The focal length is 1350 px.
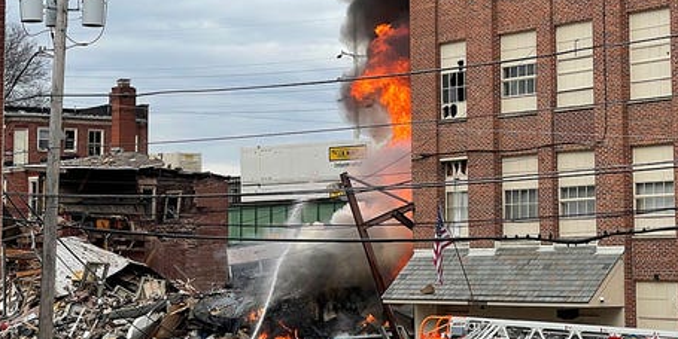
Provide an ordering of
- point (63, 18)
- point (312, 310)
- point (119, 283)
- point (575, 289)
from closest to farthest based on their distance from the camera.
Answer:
point (63, 18) → point (575, 289) → point (312, 310) → point (119, 283)

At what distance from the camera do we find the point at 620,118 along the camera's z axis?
1228 inches

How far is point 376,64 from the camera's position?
141ft

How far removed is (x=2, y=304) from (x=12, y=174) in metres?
21.1

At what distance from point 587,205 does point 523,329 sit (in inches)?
407

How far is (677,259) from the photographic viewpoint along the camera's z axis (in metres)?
30.1

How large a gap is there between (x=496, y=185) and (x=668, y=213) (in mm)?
4896

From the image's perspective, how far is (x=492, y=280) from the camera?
32.5 meters

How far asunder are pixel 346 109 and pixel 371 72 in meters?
4.96

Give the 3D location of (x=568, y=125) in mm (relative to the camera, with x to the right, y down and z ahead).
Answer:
(5524, -1058, 32411)

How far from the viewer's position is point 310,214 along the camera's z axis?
52.5m

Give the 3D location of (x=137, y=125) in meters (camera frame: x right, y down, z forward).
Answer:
(-10.93, -2.39, 73.38)

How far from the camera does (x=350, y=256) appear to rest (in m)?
42.7

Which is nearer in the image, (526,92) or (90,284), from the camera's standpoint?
(526,92)

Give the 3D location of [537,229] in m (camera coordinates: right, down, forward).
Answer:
(4.87, 1.48, 33.11)

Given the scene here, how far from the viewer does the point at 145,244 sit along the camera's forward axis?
185ft

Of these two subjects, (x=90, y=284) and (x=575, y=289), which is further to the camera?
(x=90, y=284)

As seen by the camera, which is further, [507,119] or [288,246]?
[288,246]

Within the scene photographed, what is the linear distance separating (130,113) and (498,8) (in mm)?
35586

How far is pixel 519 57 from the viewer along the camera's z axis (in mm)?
33485

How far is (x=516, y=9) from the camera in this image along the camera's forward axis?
33559 mm

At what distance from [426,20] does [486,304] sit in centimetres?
801

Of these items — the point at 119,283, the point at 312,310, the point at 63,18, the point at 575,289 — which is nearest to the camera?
the point at 63,18
